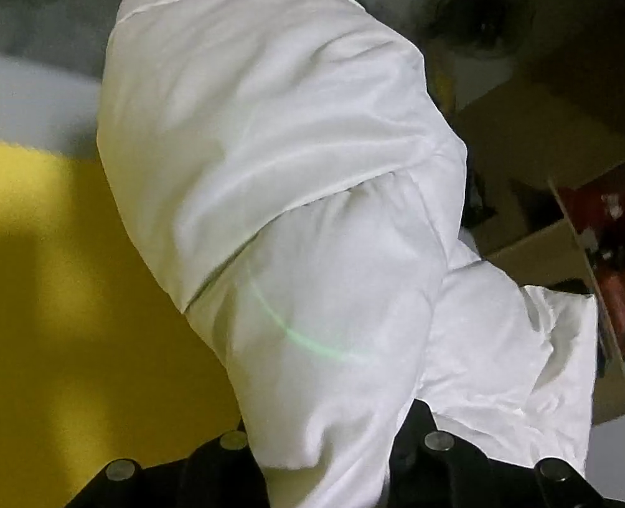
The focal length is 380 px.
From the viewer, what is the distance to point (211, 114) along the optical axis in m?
0.095

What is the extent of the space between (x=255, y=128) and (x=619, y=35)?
282.9 cm

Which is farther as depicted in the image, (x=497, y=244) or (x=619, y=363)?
(x=497, y=244)

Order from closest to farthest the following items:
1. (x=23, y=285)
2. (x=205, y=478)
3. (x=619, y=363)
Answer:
(x=205, y=478) < (x=23, y=285) < (x=619, y=363)

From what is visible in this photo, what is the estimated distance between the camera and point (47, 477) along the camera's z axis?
0.396 ft

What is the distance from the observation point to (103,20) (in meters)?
0.796

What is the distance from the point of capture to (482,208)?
2.022 m

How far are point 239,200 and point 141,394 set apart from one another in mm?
142

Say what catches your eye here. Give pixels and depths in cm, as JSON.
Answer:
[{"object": "white puffy jacket", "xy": [282, 173], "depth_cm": 9.5}]

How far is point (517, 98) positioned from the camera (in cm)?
208.7

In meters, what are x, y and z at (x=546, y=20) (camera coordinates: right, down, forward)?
(1.266, -1.329, 1.541)

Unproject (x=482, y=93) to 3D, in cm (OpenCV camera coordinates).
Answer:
(107.8, -105.2, 214.1)

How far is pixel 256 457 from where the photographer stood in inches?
3.01

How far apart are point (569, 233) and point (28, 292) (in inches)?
79.10

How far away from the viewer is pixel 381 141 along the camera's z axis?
104mm

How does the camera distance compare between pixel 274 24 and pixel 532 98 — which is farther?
pixel 532 98

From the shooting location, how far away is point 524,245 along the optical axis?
1.746 metres

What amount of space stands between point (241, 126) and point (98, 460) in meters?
0.166
